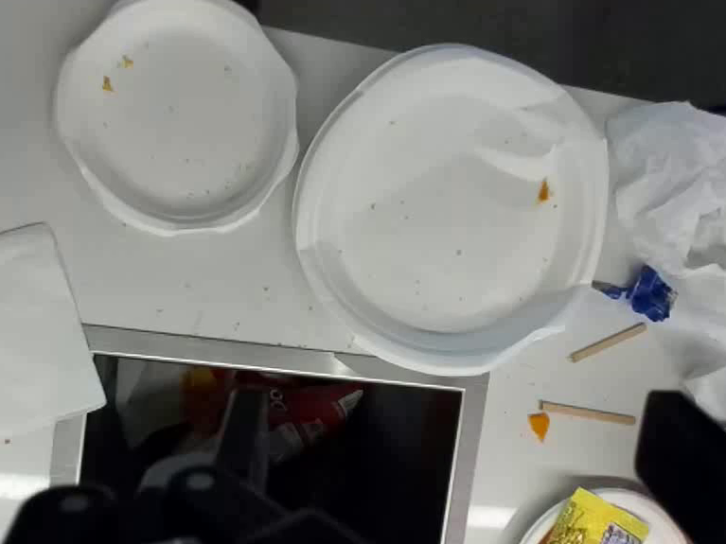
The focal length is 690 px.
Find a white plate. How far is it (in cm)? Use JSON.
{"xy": [178, 138], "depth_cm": 43.7}
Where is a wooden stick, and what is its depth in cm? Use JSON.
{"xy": [628, 332], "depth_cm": 51.3}
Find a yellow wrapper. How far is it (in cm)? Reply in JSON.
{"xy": [594, 537], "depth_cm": 51.0}
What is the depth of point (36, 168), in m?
0.426
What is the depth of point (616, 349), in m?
0.513
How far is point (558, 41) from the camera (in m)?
1.339
